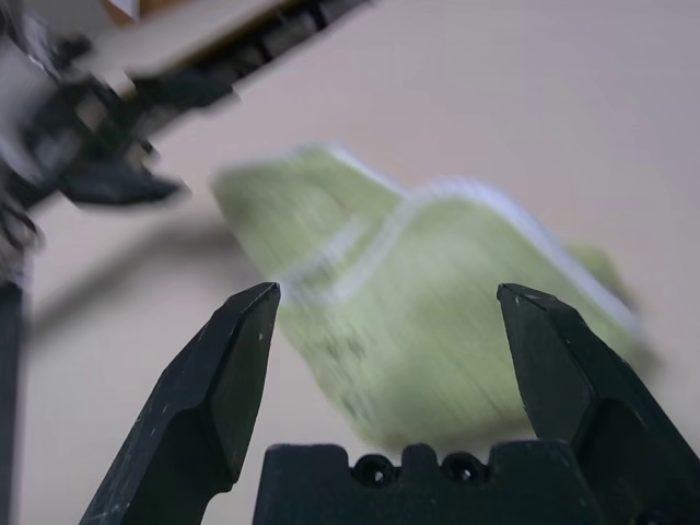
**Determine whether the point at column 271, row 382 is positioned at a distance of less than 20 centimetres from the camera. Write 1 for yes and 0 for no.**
0

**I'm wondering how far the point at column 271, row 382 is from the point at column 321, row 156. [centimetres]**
Approximately 21.3 centimetres.

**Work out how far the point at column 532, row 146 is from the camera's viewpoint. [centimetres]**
Close to 30.4 centimetres.

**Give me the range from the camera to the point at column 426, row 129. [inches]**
The point at column 426, row 129 sits about 14.3 inches away.

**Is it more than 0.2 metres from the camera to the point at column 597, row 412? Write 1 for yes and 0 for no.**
0

